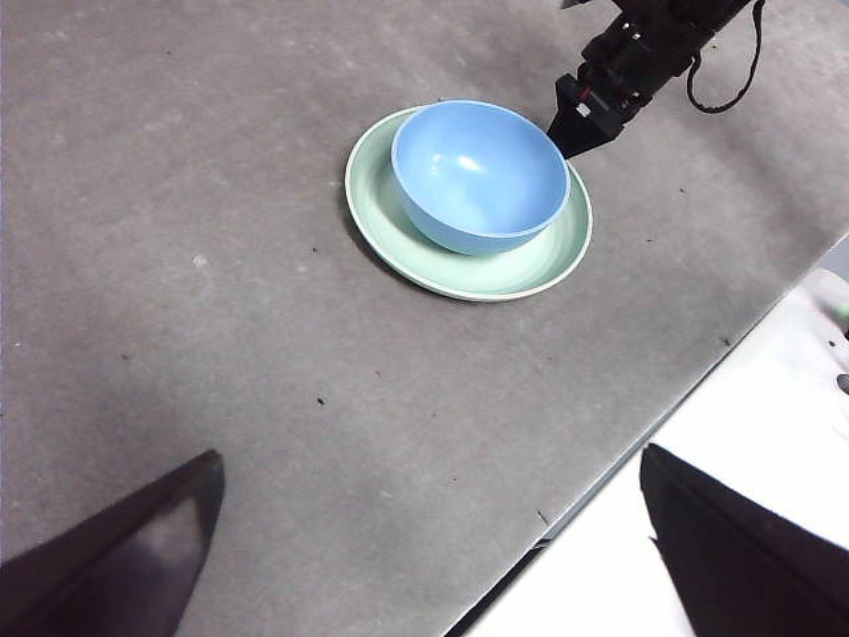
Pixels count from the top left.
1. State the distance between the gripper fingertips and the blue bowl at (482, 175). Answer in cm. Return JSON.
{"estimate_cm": 41.0}
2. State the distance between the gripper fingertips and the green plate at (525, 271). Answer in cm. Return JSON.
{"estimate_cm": 36.1}
